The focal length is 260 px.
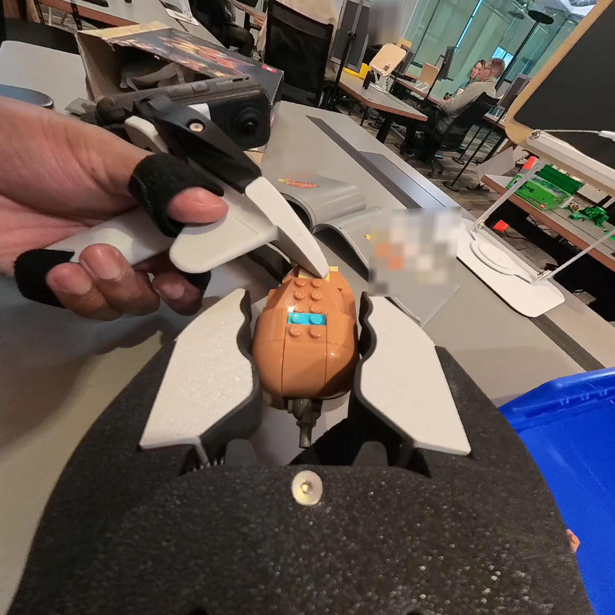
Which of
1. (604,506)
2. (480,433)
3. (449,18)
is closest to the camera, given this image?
(480,433)

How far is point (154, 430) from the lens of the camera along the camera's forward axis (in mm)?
63

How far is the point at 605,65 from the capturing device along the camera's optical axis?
0.343 m

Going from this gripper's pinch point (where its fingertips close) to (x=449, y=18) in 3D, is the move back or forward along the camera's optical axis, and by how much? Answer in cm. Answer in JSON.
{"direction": "forward", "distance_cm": 477.9}

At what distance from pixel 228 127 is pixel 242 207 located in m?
0.110

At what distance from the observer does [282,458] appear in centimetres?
16.7

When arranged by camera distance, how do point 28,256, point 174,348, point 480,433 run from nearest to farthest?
point 480,433 < point 174,348 < point 28,256

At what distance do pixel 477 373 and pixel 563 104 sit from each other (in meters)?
0.424

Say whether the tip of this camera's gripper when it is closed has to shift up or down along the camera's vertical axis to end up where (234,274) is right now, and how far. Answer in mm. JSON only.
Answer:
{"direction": "up", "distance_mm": 24}

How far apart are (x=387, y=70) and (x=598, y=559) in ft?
10.537

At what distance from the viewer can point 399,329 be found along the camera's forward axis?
0.100 metres

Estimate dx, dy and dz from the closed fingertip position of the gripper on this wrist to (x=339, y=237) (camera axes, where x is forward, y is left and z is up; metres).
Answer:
(0.210, -0.044, 0.088)

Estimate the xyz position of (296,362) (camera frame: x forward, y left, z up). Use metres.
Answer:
(0.098, 0.004, -0.021)

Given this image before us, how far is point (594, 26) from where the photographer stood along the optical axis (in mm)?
349

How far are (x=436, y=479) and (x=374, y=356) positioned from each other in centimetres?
3.8

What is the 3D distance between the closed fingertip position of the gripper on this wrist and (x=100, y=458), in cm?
10.7

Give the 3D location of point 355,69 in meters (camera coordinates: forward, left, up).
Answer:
(1.730, -0.323, 1.599)

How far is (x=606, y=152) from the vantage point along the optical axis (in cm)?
34.7

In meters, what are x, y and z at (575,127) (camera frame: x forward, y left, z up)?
(0.366, -0.380, 0.255)

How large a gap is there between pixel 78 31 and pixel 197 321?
0.509 metres

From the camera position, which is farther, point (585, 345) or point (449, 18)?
point (449, 18)

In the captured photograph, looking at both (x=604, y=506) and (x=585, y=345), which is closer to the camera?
(x=604, y=506)

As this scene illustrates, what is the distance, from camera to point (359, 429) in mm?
75

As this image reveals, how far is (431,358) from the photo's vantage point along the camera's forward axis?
0.283 feet

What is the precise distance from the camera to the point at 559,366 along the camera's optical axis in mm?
313

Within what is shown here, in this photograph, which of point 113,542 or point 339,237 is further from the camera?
point 339,237

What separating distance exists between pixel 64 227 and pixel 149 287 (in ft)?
0.156
